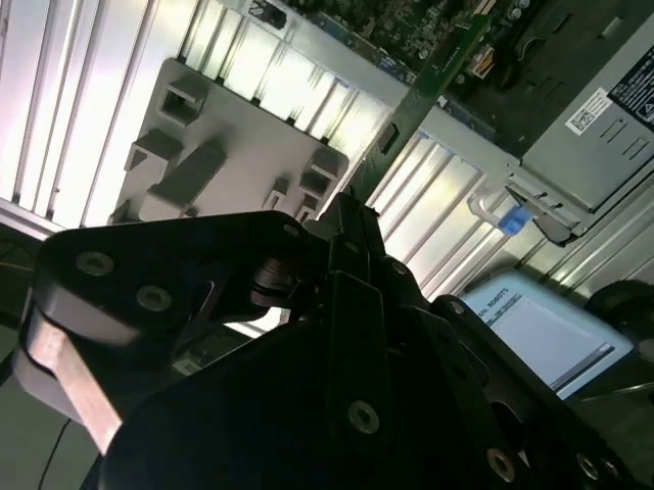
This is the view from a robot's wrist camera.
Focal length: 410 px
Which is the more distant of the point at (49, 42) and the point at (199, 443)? The point at (49, 42)
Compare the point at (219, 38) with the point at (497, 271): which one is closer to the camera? The point at (219, 38)
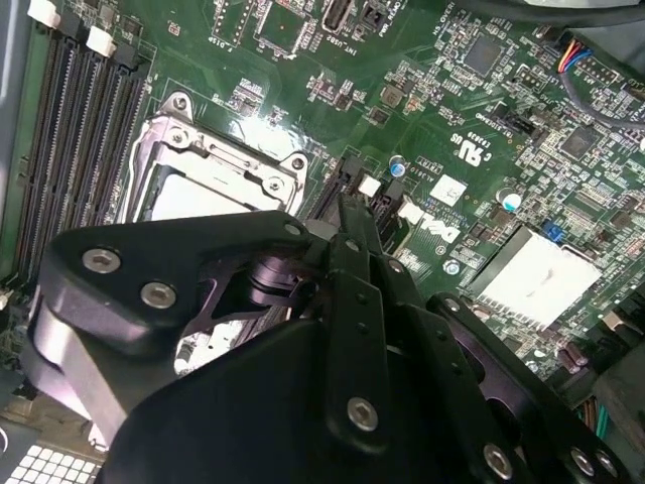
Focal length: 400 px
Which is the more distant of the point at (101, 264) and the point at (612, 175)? The point at (612, 175)
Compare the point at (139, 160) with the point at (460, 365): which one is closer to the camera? The point at (460, 365)
